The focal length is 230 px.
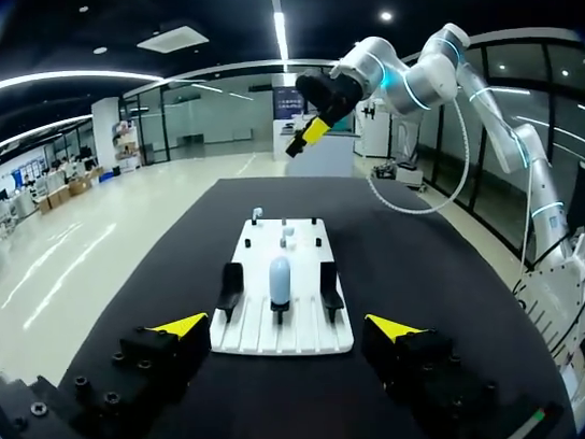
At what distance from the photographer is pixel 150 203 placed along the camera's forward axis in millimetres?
2591

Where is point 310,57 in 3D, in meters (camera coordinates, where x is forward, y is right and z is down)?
(4.241, 0.395, -3.743)

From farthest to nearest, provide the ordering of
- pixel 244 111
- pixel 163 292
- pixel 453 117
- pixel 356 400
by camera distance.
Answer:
1. pixel 244 111
2. pixel 453 117
3. pixel 163 292
4. pixel 356 400

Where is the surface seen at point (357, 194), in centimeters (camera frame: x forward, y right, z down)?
(64.0, 18.9, -7.5)

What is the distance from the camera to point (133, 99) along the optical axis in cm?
443.5

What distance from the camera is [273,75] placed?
4.397m

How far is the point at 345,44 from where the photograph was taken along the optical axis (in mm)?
3567

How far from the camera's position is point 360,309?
254 mm

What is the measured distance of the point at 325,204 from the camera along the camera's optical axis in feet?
1.837

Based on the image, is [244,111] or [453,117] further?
[244,111]

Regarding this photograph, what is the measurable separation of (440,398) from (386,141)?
194.74 inches

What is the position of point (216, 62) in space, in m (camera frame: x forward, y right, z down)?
(4.208, -1.775, -3.733)

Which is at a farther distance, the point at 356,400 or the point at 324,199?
the point at 324,199

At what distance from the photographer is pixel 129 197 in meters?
2.925

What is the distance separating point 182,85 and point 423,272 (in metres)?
6.301

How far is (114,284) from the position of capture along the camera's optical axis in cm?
125.4

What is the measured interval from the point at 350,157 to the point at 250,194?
7.137 feet

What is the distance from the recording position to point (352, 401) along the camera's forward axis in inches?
5.82

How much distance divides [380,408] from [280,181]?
2.303ft

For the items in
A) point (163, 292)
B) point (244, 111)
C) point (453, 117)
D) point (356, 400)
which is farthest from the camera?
point (244, 111)

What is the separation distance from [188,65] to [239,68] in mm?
1237

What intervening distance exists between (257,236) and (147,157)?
6.214 m
